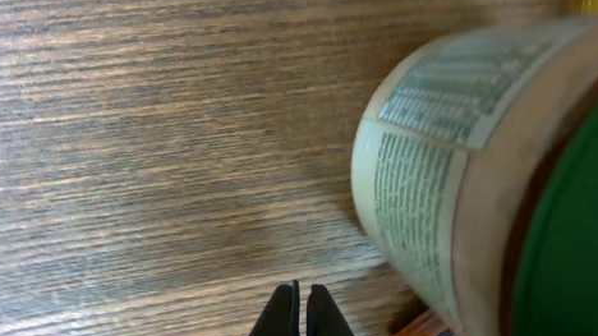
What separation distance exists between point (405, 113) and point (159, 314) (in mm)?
79

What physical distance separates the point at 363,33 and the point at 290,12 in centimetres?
1.9

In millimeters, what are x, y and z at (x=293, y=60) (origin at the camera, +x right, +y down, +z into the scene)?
(-1, -26, 98)

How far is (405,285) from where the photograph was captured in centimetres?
12.1

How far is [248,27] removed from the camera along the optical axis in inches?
3.71

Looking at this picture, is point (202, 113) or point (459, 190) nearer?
point (459, 190)

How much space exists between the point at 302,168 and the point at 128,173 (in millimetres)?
41

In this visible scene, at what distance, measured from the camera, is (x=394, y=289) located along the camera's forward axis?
120mm

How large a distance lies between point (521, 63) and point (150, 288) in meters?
0.10

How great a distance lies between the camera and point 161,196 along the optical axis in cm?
9.9

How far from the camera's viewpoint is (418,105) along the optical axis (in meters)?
0.08

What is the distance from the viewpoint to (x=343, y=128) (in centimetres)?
10.5

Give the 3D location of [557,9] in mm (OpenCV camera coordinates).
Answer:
(71, -43, 110)

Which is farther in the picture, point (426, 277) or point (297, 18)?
point (297, 18)

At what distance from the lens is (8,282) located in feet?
0.32

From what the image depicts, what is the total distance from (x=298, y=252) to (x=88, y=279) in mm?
52

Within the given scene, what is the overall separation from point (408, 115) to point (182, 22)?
0.175 ft

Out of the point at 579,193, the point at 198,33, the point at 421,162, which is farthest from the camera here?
the point at 198,33

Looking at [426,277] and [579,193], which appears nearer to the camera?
[579,193]

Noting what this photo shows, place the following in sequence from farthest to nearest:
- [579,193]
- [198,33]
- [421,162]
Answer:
[198,33]
[421,162]
[579,193]

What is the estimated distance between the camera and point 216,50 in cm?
9.4

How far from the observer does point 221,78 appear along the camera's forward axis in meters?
0.10

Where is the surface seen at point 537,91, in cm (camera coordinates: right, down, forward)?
(3.2, -1.0, 5.4)
